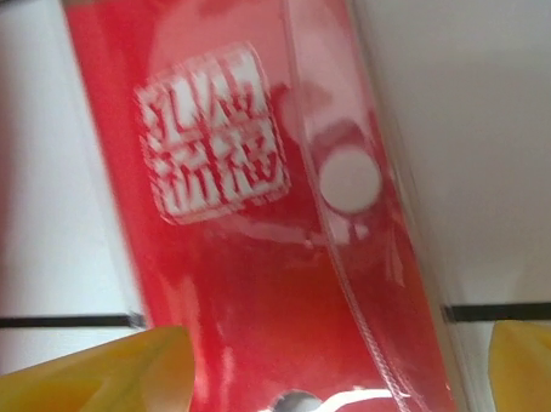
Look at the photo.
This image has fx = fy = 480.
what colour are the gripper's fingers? they're a yellowy orange.
Along the gripper's pointing direction, would the packet at x=245, y=240 lie beyond a 1.4 cm advance? Return a boolean. True
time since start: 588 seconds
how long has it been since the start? 588 seconds
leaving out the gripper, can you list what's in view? there's a red packet-like item with a clear plastic cover and a round snap, lying on a pale surface with dark gaps.
Shift the hand to face the packet at x=245, y=240: how much over and up or down? No need to be exact. Reply in plain English. 2 cm to the left and 1 cm up, then it's aligned.
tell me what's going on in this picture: a shiny red item in clear plastic, with a square stamp of chinese-style characters, is lying at an angle on a light surface. two gripper fingers show at the bottom corners, and the shot is a bit blurry.
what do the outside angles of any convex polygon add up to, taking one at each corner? they always add up to 360 degrees.
